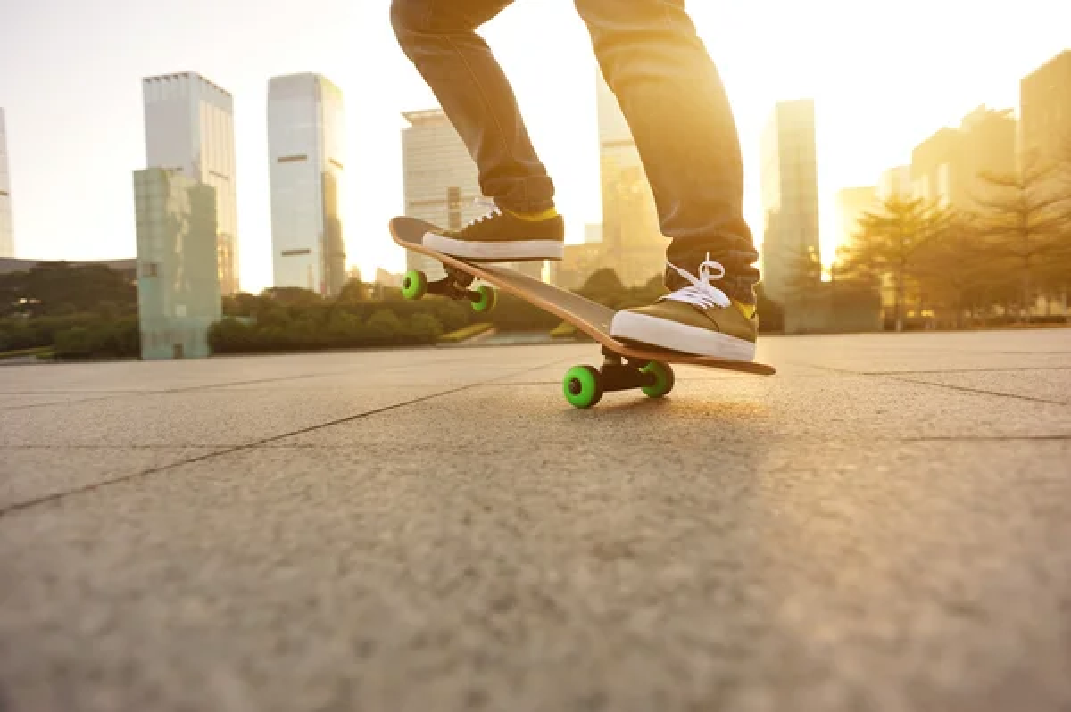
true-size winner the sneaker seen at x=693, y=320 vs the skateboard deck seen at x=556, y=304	the skateboard deck
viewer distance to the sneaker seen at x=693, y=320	1.30 m
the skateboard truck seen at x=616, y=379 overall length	0.19 m
